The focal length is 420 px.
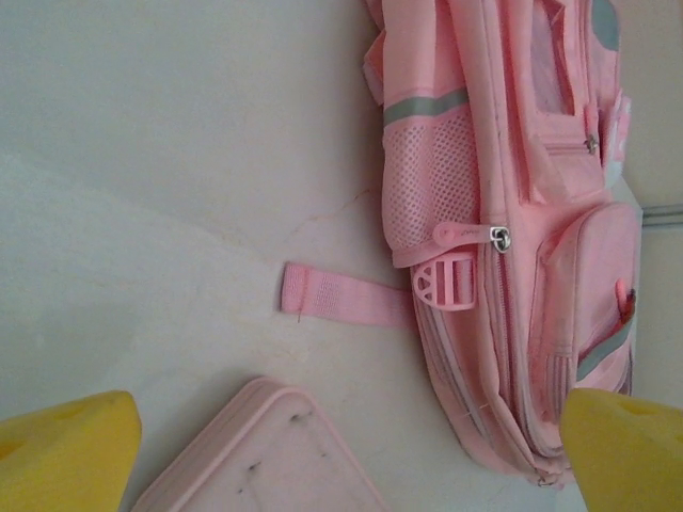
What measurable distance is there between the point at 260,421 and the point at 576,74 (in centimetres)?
30.7

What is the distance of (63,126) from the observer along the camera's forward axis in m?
0.153

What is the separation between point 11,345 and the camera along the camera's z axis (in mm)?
141

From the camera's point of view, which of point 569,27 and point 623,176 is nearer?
point 569,27

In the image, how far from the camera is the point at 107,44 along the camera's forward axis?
0.538 ft

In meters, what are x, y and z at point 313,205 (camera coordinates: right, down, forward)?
(-0.016, -0.028, 0.233)

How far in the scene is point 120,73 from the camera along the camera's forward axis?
16.7cm

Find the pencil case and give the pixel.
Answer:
[267,453]

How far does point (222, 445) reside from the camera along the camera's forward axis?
0.166m

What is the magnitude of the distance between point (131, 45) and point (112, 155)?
0.047m

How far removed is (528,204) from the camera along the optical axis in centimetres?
24.5

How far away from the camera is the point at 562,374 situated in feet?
0.822

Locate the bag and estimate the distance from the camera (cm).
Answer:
(512, 213), 23.6 cm

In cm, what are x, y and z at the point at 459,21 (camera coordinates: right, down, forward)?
(6.3, -12.5, 22.2)

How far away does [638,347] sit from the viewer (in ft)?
2.451

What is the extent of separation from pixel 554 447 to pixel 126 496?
254 millimetres

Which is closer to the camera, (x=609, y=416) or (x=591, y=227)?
(x=609, y=416)

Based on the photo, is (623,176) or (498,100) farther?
(623,176)

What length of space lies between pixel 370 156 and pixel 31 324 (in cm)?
19.7
